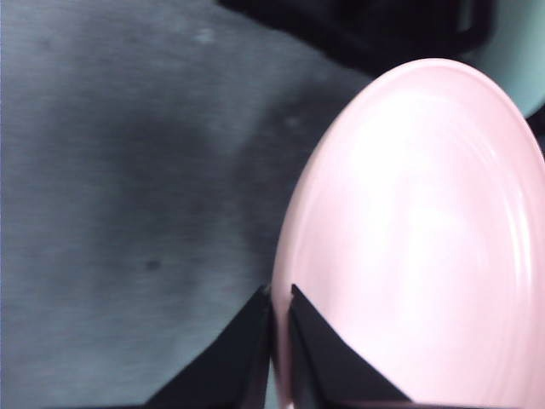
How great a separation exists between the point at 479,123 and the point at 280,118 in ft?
0.380

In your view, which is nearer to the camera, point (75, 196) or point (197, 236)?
point (75, 196)

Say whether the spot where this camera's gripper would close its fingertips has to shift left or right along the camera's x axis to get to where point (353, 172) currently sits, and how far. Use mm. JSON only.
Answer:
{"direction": "right", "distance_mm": 28}

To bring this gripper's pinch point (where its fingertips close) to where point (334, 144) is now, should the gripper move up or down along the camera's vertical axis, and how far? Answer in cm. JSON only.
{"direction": "up", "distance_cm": 5.2}

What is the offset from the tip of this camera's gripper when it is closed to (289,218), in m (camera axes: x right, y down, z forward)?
(0.002, -0.025, -0.003)

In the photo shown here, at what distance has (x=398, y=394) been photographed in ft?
0.229

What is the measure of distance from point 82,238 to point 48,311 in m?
0.036

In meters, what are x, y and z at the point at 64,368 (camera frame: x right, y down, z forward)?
(-0.097, 0.074, 0.176)

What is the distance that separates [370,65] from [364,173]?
0.160 m

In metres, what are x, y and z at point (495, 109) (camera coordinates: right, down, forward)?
(0.108, -0.048, 0.194)

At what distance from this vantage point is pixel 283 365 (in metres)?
0.101

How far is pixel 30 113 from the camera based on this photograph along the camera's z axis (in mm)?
185

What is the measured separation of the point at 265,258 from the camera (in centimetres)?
23.2

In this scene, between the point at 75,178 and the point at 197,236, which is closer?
the point at 75,178

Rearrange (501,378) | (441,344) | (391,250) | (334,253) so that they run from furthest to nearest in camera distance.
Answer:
(501,378) → (441,344) → (391,250) → (334,253)

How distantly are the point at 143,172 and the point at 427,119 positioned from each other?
0.144 meters

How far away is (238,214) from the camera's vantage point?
0.228 m

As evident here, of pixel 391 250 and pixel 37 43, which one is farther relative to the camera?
pixel 37 43

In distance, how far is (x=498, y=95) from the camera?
0.190 meters

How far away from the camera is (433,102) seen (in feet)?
0.582

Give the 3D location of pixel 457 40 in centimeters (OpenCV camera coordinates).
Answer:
(12.1, -11.2, 26.4)

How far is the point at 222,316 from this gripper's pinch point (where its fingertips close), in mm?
102

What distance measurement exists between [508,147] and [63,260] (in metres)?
0.233

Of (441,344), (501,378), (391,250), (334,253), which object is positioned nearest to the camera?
(334,253)

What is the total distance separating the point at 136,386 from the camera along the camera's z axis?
189 mm

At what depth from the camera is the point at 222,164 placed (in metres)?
0.228

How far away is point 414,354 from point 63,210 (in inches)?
6.91
